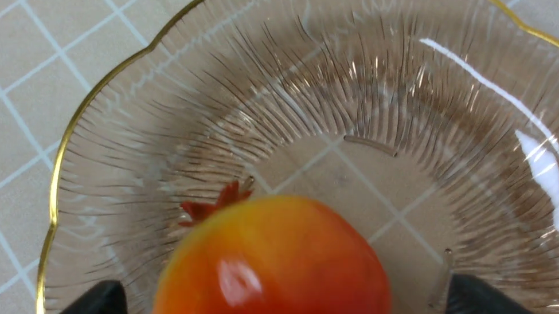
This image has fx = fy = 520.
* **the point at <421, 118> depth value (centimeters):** 29.4
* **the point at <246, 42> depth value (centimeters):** 29.9
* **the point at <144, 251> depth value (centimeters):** 24.7
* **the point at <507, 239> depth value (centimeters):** 25.5
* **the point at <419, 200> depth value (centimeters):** 27.6
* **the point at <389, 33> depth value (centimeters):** 29.8
